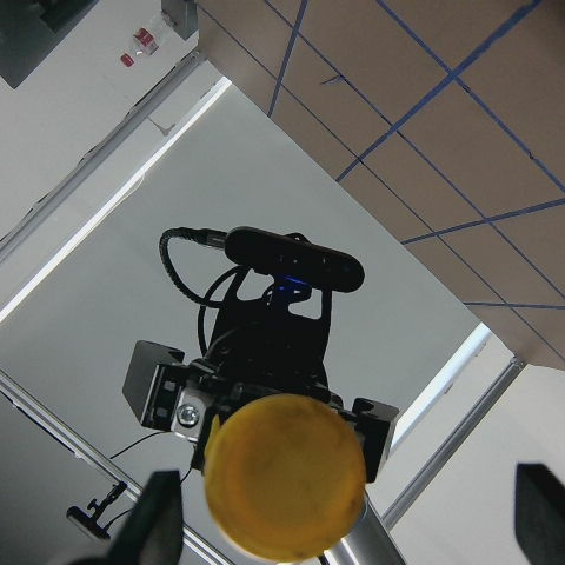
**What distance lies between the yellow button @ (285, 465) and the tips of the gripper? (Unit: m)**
0.05 metres.

